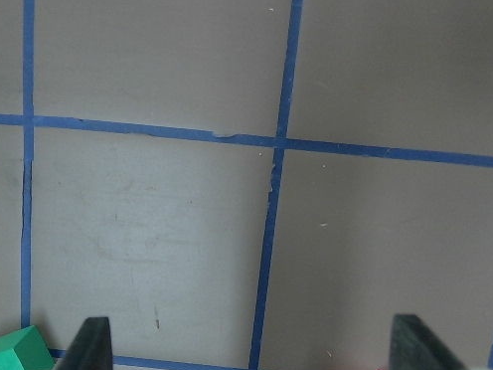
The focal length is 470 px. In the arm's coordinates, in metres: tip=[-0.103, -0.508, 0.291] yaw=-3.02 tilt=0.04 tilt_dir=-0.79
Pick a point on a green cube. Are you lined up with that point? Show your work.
Green cube: at (17, 353)
Going straight down, the gripper lands at: (243, 200)
Error right in the picture ≈ -0.208 m
Error up in the picture ≈ -0.132 m
Picture right, in the arm's axes = (cos(yaw), sin(yaw)) = (cos(-3.02), sin(-3.02)) = (-0.993, -0.121)
Picture up, in the arm's axes = (-sin(yaw), cos(yaw)) = (0.121, -0.993)
Move = error right * picture right + error up * picture up = -0.208 * (-0.993, -0.121) + (-0.132) * (0.121, -0.993) = (0.191, 0.156) m
Goal = tip + move = (-0.103, -0.508) + (0.191, 0.156) = (0.088, -0.352) m
Distance to move = sqrt(0.191^2 + 0.156^2) = 0.247 m
Lined up (within 0.02 m)? 0.247 >= 0.02, so no
